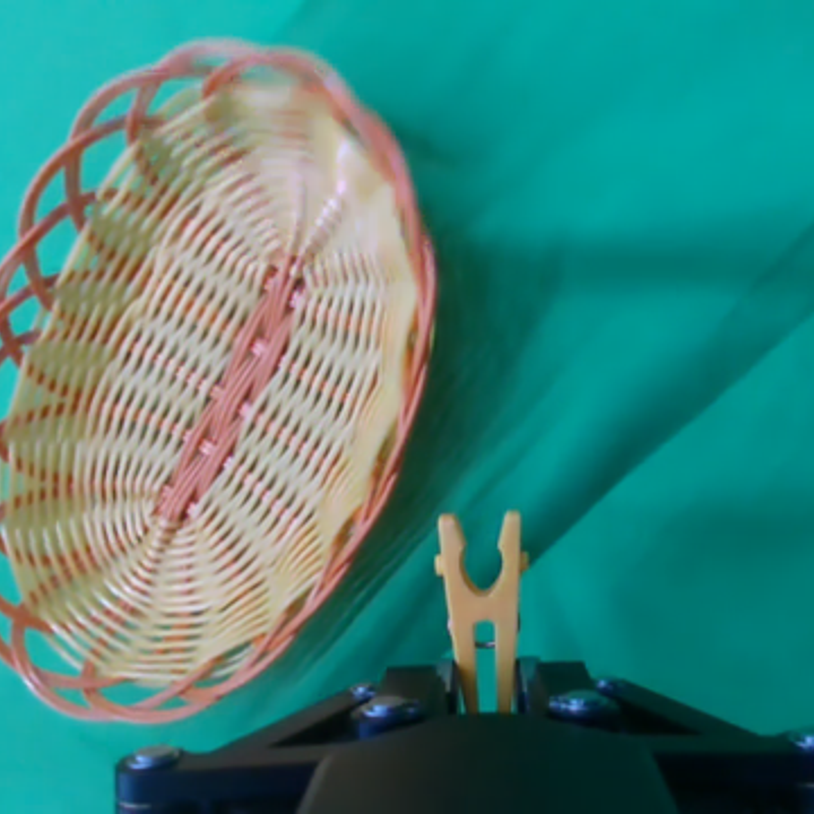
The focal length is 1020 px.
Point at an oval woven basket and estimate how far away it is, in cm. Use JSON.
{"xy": [195, 376], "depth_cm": 34.0}
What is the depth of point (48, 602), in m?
0.350
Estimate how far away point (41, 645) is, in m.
0.377
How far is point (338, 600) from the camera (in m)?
0.337
